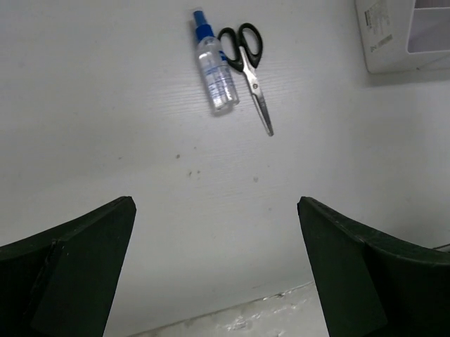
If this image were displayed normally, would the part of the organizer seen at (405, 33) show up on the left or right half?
Right

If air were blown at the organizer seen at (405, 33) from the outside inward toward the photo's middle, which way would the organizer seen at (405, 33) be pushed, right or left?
Left

